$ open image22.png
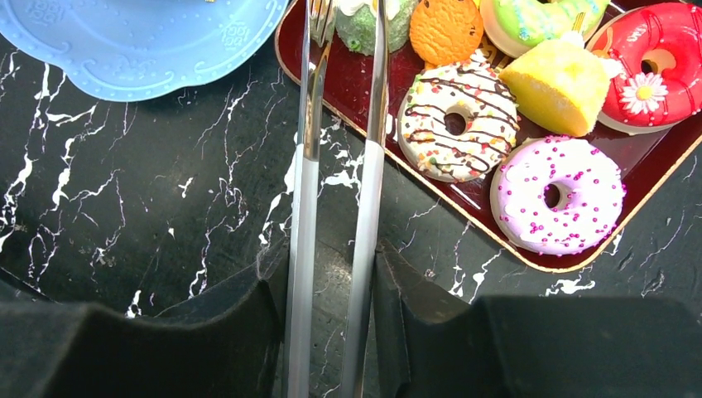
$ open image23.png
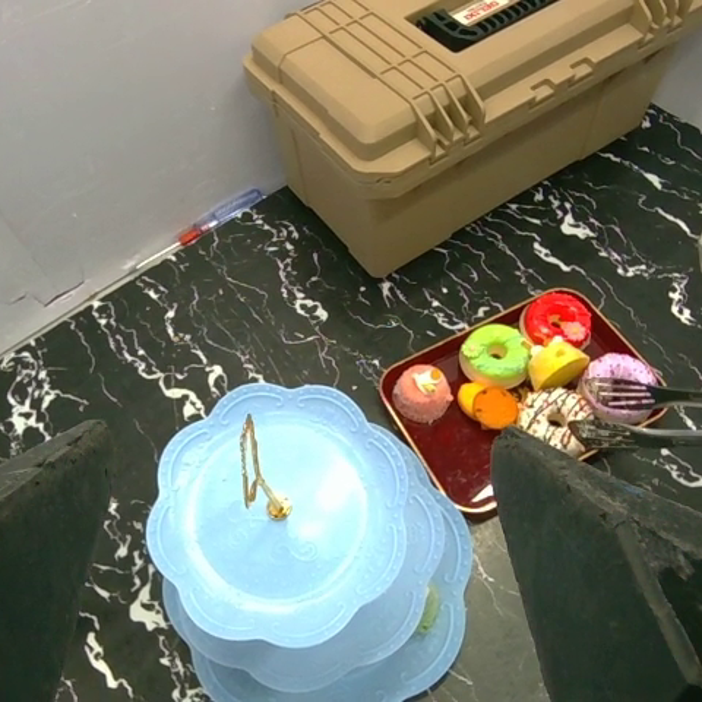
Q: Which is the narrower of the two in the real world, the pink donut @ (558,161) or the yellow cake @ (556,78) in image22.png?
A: The yellow cake.
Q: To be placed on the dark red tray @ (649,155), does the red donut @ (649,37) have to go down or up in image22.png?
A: Down.
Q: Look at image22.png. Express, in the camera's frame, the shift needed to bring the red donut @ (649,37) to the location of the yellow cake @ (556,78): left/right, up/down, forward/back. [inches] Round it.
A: 2 in left, 1 in down, 1 in back.
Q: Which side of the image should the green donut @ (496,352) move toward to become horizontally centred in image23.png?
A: Left.
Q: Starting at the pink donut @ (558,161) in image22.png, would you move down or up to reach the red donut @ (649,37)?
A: Up.
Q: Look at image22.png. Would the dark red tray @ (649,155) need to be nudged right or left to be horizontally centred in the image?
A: Left.
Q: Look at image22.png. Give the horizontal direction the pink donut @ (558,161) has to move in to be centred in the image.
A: Left.
